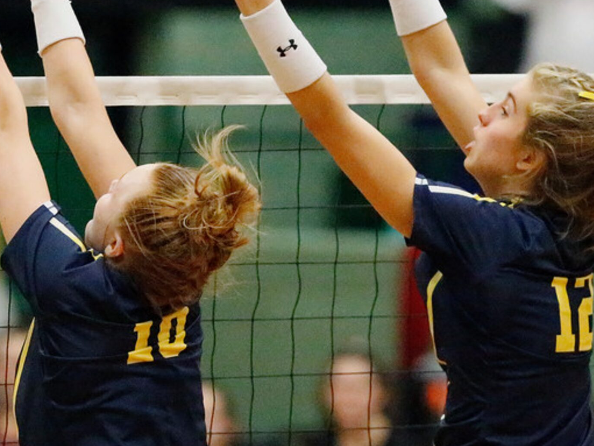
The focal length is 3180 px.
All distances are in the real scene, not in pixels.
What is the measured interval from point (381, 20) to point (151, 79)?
1109 cm

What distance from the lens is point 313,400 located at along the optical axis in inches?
612

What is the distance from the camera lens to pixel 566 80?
726cm

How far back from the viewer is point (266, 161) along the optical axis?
18219mm

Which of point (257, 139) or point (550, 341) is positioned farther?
point (257, 139)

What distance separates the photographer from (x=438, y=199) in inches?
273

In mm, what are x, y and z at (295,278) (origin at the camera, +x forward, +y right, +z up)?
(16132, -9, -282)

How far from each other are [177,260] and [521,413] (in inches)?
41.3

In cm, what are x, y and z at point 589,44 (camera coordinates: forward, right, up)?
(1654, 152, 92)

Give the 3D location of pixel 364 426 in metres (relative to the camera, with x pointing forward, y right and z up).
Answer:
(12.18, 0.26, -0.78)

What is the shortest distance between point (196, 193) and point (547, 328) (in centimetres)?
102

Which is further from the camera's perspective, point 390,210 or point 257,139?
point 257,139

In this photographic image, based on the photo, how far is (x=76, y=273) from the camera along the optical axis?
640 cm

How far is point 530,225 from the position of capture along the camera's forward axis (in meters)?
7.06

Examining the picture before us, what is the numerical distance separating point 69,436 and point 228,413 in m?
7.03

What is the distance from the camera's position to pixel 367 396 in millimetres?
12827

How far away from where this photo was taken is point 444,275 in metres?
7.04

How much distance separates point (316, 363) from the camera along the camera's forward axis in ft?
52.5

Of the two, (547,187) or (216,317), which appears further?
(216,317)

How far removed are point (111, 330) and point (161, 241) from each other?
218 millimetres

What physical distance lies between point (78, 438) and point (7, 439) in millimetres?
6580
